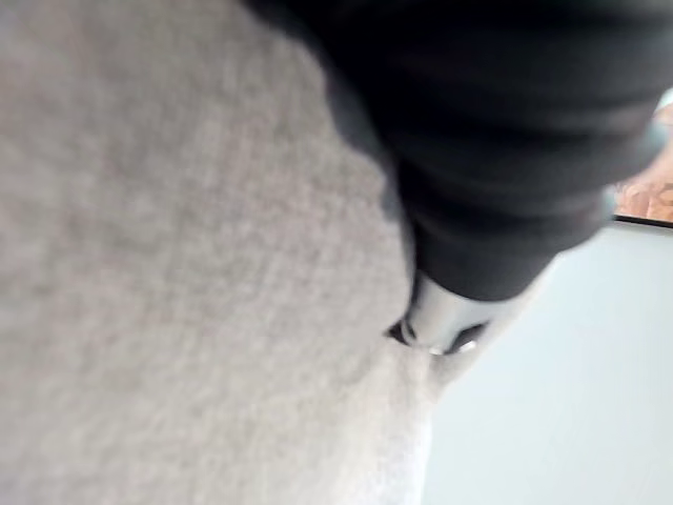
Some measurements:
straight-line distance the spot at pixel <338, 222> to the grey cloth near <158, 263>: 4 centimeters
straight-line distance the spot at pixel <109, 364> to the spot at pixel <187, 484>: 3 centimeters
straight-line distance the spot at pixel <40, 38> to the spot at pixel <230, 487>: 9 centimeters
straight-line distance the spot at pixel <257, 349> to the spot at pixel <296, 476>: 4 centimeters
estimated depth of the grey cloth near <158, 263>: 5 centimeters
